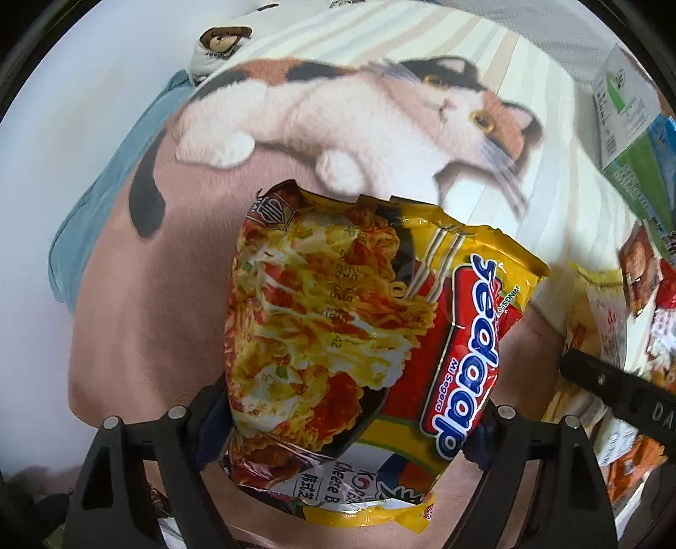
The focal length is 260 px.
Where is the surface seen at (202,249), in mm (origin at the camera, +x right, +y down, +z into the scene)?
(-69, -21, 116)

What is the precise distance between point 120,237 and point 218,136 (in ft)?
0.300

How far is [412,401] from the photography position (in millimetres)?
66

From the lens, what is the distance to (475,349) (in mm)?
68

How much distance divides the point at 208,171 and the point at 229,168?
1.4cm

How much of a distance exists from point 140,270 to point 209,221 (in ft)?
0.182

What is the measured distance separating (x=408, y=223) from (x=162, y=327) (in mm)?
130

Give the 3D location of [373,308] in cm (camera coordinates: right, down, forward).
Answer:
(1.0, 0.5, 7.3)

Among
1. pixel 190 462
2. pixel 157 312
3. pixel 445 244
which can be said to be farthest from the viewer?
pixel 157 312

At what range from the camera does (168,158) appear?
0.404 ft

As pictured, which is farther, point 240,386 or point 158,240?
point 158,240

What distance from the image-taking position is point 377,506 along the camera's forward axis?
0.195 feet

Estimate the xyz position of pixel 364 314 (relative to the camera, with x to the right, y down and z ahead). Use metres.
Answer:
(0.007, 0.007, 0.073)

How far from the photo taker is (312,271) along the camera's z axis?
0.078m

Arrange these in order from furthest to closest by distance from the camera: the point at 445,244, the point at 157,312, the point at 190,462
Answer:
the point at 157,312 → the point at 445,244 → the point at 190,462

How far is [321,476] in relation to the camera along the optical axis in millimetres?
63

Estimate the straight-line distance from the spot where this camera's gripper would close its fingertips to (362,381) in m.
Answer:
0.064

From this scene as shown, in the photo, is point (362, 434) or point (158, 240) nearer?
point (362, 434)

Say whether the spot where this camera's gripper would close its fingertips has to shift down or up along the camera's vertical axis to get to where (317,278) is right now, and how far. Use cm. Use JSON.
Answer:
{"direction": "up", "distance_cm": 3.8}

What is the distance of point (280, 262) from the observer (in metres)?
0.079

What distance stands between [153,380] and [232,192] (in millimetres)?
114

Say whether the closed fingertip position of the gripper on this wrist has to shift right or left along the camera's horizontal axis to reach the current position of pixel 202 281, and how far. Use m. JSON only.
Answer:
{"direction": "left", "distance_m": 0.067}

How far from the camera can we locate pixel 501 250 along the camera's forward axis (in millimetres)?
82

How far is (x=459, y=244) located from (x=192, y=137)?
0.528 feet

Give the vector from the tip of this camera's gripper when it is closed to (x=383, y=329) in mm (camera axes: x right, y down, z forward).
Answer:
(13, -24, -59)

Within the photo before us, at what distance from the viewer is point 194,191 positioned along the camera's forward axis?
0.389ft

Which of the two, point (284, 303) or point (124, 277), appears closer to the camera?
point (284, 303)
